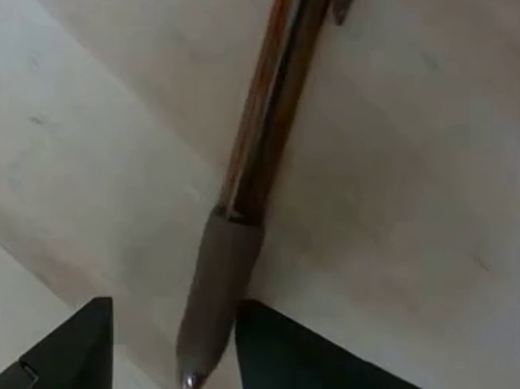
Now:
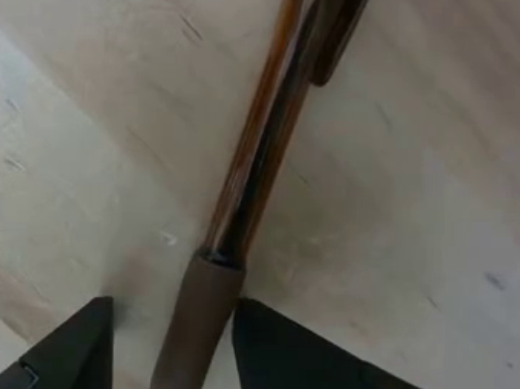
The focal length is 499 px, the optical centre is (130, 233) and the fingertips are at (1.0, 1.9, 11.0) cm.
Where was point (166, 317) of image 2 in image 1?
[190, 272]
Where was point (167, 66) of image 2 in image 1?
[188, 13]
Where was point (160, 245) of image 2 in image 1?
[183, 200]
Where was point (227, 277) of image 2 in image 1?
[246, 235]
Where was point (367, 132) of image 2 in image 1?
[402, 73]
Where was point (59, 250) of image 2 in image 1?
[85, 205]
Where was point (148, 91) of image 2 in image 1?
[167, 41]
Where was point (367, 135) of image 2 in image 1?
[402, 76]
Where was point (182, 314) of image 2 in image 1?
[203, 272]
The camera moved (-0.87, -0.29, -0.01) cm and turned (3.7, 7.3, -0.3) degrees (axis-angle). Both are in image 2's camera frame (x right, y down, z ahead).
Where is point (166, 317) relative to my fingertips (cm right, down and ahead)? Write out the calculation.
Same point in image 1: (190, 272)
Lens distortion: small
Without the rotation = (190, 272) rotated by (-3.7, -7.3, 0.3) degrees = (126, 304)
Disparity in x = 126 - 166 = -40 px
Pixels from centre = 126 - 130 = -4 px
Depth = (focal length * move right - pixels from centre * move ahead) / disparity = (499 * (-0.87) - (-4) * (-0.01)) / (-40) = (-434.13 - 0.04) / (-40) = -434.17 / (-40) = 10.9 cm
Right of the camera = (x - centre x) * depth / focal length = (166 - 130) * 10.9 / 499 = 0.8 cm
Down from the camera = (y - centre y) * depth / focal length = (317 - 233) * 10.9 / 499 = 1.8 cm
From the fingertips = (right, down, depth) - fingertips = (0.8, 1.8, 10.9) - (1.0, 1.9, 11.0) = (-0.2, -0.1, -0.1) cm
Between the fingers? yes
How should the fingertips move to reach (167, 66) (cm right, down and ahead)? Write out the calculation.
Same point in image 1: (188, 13)
Lens distortion: small
Without the rotation = (188, 13) rotated by (-3.7, -7.3, 0.3) degrees = (125, 52)
Disparity in x = 125 - 167 = -42 px
Pixels from centre = 125 - 130 = -5 px
Depth = (focal length * move right - pixels from centre * move ahead) / disparity = (499 * (-0.87) - (-5) * (-0.01)) / (-42) = (-434.13 - 0.05) / (-42) = -434.18 / (-42) = 10.3 cm
Right of the camera = (x - centre x) * depth / focal length = (167 - 130) * 10.3 / 499 = 0.8 cm
Down from the camera = (y - centre y) * depth / focal length = (66 - 233) * 10.3 / 499 = -3.4 cm
From the fingertips = (right, down, depth) - fingertips = (0.8, -3.4, 10.3) - (1.0, 1.9, 11.0) = (-0.2, -5.3, -0.7) cm
Between the fingers? no
